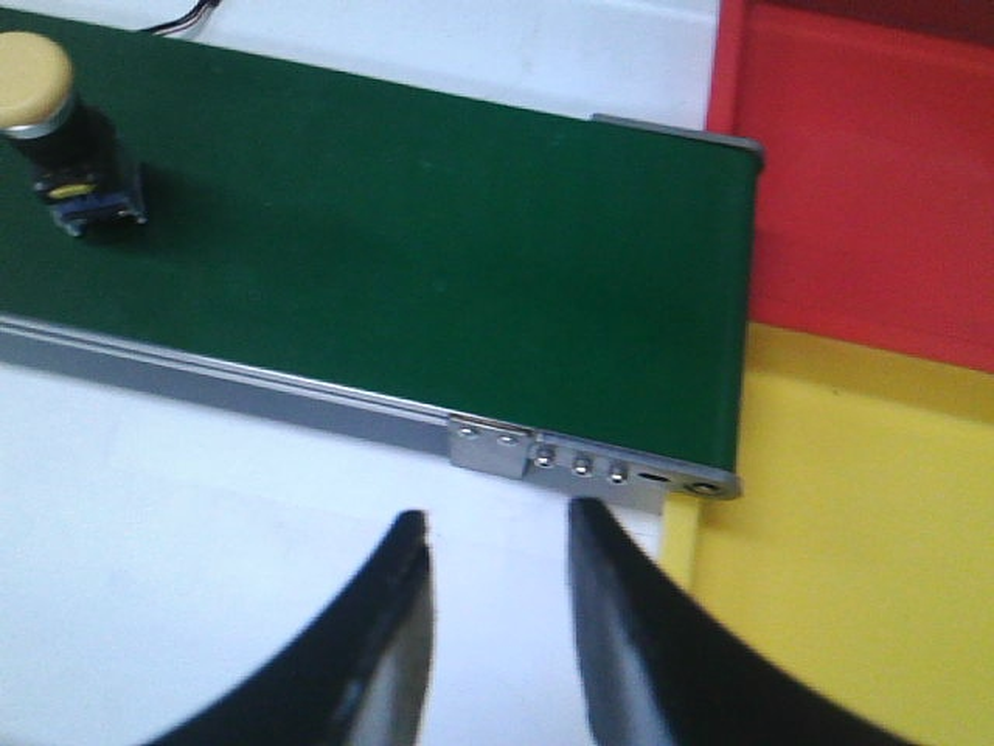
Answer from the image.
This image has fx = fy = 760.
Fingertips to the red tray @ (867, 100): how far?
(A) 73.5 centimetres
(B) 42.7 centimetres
B
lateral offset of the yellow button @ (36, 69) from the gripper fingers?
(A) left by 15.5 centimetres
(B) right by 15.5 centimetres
A
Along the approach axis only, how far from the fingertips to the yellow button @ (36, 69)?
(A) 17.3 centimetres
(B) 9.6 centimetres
A
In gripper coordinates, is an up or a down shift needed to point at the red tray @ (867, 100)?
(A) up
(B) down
A
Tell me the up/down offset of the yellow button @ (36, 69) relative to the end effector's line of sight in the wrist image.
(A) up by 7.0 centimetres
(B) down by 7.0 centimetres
A
